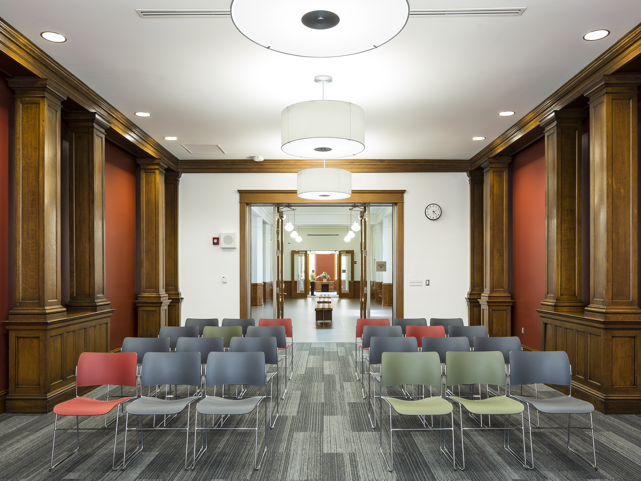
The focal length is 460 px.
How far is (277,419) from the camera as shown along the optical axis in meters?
4.55

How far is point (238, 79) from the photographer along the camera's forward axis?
525 centimetres

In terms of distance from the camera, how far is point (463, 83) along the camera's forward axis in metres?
5.37

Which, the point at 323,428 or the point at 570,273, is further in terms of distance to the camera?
the point at 570,273

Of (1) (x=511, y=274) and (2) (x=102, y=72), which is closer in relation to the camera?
(2) (x=102, y=72)

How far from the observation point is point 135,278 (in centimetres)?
818

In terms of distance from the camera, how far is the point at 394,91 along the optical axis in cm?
558

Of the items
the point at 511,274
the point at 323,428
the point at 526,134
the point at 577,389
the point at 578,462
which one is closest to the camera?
the point at 578,462

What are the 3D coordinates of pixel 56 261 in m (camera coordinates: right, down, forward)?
(-2.85, 0.23, 4.98)

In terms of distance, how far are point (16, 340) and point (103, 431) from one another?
1367mm

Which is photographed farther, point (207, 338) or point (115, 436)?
point (207, 338)

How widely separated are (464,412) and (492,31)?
12.3 ft

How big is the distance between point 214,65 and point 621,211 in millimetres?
4511

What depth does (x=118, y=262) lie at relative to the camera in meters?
7.43

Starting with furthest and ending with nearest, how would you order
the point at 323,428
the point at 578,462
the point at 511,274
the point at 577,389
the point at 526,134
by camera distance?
the point at 511,274 > the point at 526,134 > the point at 577,389 > the point at 323,428 > the point at 578,462

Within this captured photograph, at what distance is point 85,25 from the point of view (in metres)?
4.10

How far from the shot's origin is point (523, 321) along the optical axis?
7.76 meters

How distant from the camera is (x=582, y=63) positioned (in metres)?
4.86

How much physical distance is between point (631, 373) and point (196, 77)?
18.3ft

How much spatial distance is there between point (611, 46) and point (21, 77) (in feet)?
19.3

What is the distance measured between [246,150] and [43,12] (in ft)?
15.2

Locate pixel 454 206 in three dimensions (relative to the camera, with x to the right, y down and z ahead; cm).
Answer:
(272, -69, 931)

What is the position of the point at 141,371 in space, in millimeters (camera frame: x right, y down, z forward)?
(-1587, 1157, 4068)
